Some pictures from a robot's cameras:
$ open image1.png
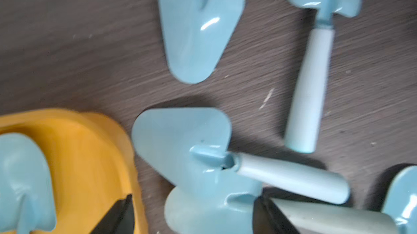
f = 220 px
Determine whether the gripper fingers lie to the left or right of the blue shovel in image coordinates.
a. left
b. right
b
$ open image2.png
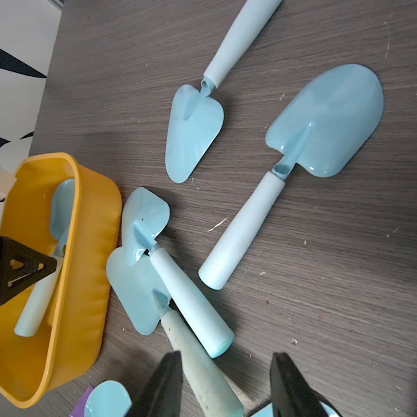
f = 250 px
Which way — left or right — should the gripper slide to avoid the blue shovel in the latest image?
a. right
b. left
b
